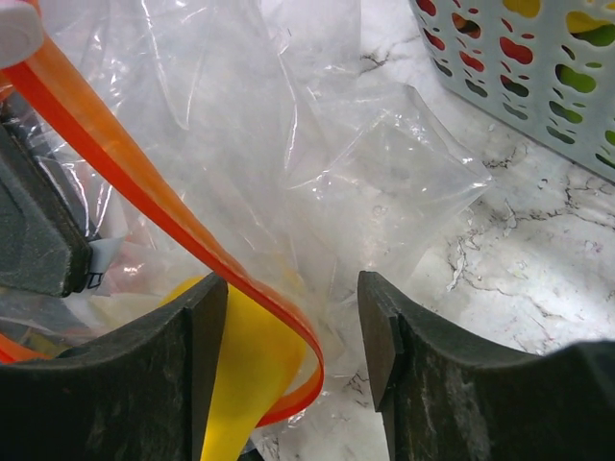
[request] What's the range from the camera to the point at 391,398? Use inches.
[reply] 3.8
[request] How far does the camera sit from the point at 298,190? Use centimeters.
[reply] 22.8
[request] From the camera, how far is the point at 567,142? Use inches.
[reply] 6.4
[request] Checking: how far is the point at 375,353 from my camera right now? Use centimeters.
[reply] 11.5
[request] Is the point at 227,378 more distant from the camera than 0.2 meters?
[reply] No.
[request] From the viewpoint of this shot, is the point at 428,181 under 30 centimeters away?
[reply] Yes.
